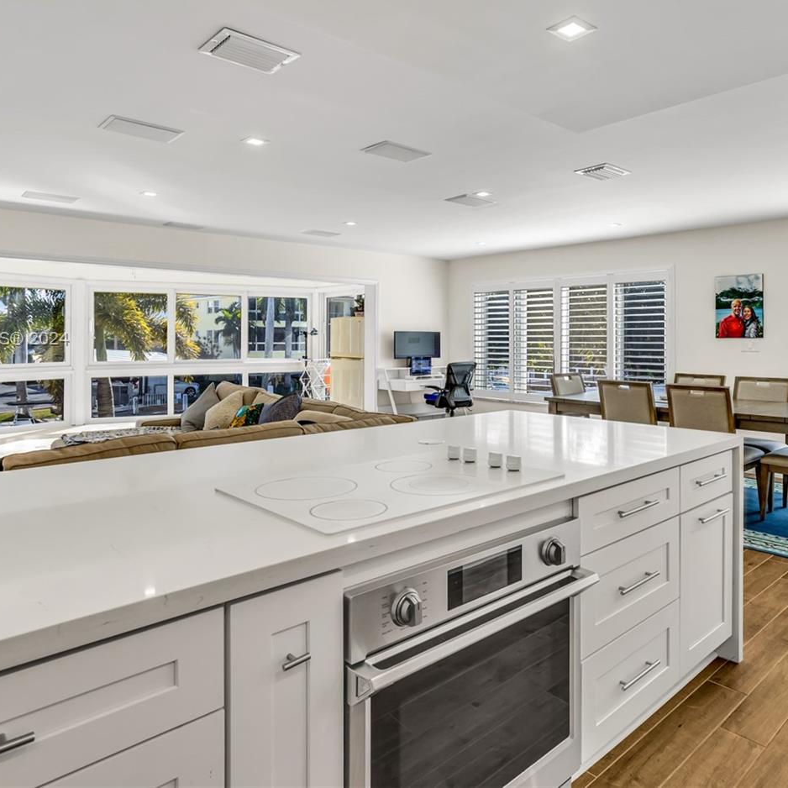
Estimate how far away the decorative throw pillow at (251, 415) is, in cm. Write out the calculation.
Edge pixels: (229, 426), (268, 405)
Physical size ≈ 36.8 cm
Size in pixels = √((268 − 229)² + (426 − 405)²) = 44 px
Focal length ≈ 610 px
Distance from the camera = focal length × physical size ÷ size in pixels = 610 × 36.8 ÷ 44 = 510.2 cm
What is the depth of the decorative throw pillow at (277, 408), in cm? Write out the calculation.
Edge pixels: (259, 414), (302, 407)
Physical size ≈ 32.3 cm
Size in pixels = √((302 − 259)² + (414 − 407)²) = 44 px
Distance from the camera = focal length × physical size ÷ size in pixels = 610 × 32.3 ÷ 44 = 447.8 cm
